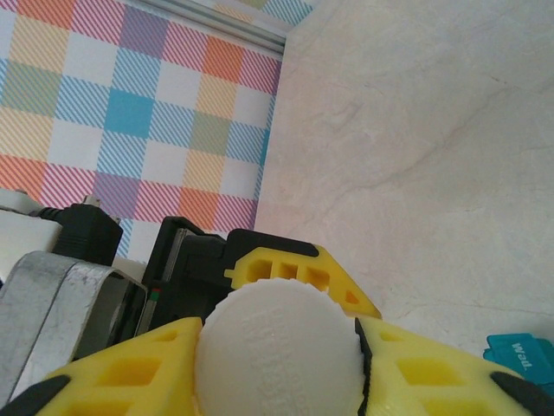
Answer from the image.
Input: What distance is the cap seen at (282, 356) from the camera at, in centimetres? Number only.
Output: 7.8
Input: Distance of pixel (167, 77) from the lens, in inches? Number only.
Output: 28.9
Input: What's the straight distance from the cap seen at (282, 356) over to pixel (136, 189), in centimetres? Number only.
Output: 71.0
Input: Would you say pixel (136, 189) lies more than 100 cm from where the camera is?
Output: no
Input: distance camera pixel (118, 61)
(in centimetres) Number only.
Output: 69.5
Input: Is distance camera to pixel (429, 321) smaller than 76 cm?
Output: yes
